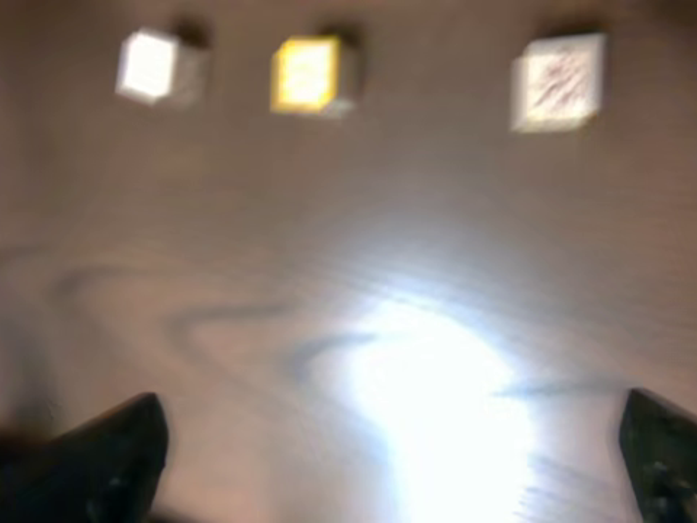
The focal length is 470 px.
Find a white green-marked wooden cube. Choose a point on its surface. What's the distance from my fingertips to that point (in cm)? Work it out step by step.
Where the fingertips would meet: pixel (382, 432), depth ≈ 9.5 cm
White green-marked wooden cube: pixel (163, 66), depth ≈ 25.9 cm
Ahead = object depth − fingertip depth = 25.9 − 9.5 = 16.4 cm
Right of the fingertips ≈ -12.2 cm
Down from the fingertips ≈ -14.2 cm
Total distance = √(ahead² + right² + down²) = √(16.4² + (-12.2)² + (-14.2)²) = 24.9 cm
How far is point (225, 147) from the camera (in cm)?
29.2
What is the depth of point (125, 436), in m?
0.081
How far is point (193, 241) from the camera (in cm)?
31.4
